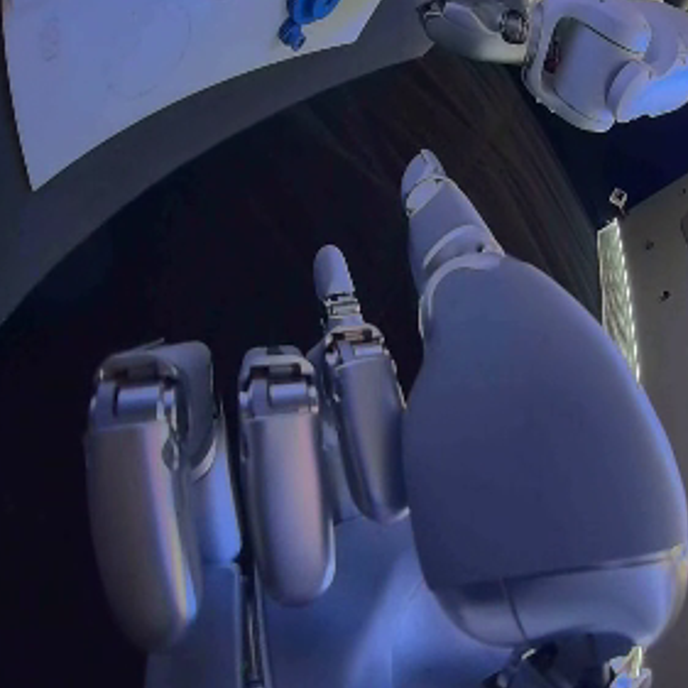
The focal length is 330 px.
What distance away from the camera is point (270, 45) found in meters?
0.264

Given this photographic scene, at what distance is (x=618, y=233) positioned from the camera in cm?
185.9

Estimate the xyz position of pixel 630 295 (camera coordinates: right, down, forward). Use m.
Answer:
(1.712, -0.219, 1.473)

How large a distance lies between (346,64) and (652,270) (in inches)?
82.54

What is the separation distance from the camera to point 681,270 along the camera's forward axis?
1.176m

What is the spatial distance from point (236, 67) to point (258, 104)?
0.104 meters

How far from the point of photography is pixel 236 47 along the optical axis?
0.232 meters

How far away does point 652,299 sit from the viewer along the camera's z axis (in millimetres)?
1292

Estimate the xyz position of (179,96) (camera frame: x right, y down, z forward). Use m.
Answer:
(-0.142, -0.154, 0.227)

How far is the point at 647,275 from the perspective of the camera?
1405mm

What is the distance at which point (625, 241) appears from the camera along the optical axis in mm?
1749

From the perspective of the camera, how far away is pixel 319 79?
16.46 inches

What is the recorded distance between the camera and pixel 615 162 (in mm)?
1801

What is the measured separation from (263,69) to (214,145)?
88mm

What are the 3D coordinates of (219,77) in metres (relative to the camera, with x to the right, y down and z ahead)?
(-0.119, -0.181, 0.247)
